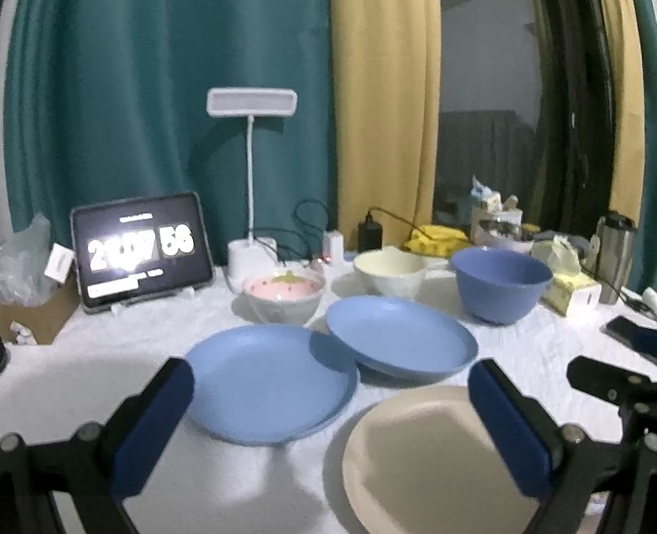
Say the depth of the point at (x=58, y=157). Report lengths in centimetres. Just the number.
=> 47.0
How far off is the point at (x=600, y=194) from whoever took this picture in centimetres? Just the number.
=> 91.8
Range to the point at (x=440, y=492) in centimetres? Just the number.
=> 21.0
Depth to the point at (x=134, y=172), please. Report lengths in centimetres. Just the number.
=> 52.1
